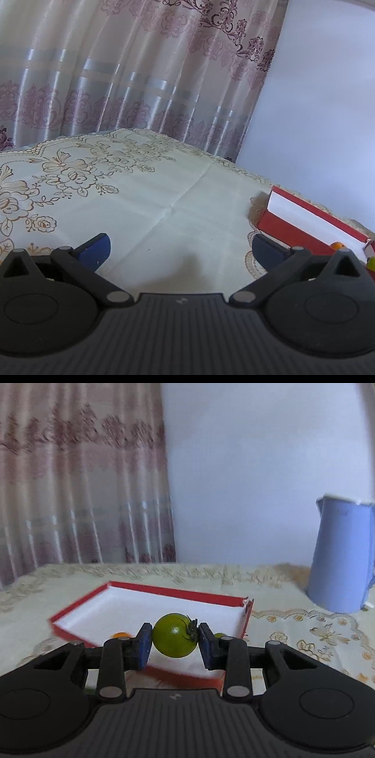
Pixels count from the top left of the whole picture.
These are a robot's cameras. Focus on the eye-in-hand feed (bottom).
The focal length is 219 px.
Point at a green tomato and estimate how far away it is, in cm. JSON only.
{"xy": [174, 635], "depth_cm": 12.8}
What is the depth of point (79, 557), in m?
1.039
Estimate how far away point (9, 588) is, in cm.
58.0
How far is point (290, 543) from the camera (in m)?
0.937
